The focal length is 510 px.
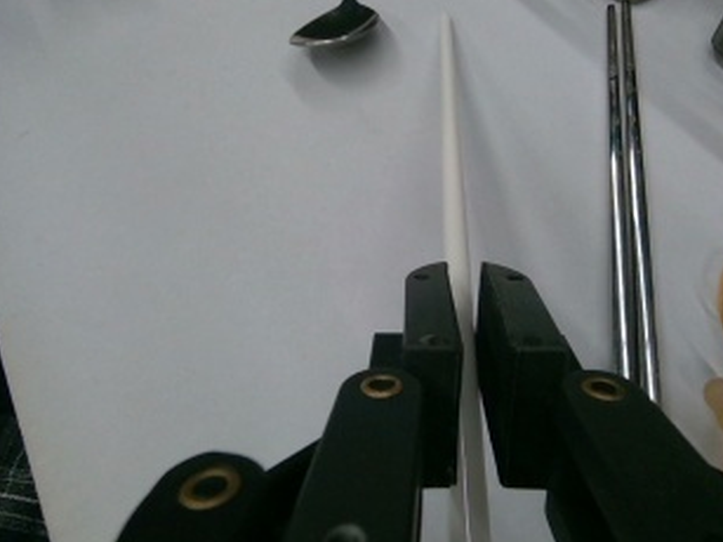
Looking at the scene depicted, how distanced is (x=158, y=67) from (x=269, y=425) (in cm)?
17.0

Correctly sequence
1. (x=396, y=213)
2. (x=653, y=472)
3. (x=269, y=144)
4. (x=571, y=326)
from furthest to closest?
(x=269, y=144) → (x=396, y=213) → (x=571, y=326) → (x=653, y=472)

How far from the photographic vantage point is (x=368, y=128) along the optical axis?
0.20 metres

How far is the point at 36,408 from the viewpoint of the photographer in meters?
0.17

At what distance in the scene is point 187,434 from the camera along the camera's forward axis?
0.16 meters

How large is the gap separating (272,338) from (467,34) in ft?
0.48

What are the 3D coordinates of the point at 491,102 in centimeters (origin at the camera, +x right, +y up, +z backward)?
(4.9, 6.4, -18.9)

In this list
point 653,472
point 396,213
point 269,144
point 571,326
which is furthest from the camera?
point 269,144

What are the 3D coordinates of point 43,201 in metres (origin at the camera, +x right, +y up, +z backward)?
(-0.123, 0.027, -0.211)

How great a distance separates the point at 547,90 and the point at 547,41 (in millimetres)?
27

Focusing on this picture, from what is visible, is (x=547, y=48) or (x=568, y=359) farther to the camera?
(x=547, y=48)

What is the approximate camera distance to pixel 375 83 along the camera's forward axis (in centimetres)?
20.5

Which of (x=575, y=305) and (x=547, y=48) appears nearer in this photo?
(x=575, y=305)

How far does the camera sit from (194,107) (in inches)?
8.60

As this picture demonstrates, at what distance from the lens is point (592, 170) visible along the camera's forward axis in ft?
0.55

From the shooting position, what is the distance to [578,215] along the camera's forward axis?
0.16 meters

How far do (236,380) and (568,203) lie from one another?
12.0 centimetres

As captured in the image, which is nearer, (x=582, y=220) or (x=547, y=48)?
(x=582, y=220)

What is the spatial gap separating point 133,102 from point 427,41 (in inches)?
5.03

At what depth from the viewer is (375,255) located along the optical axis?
0.17 m

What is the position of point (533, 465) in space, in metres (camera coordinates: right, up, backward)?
(0.025, -0.028, -0.073)

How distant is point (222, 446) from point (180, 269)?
6.4 centimetres

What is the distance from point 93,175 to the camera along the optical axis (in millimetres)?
212
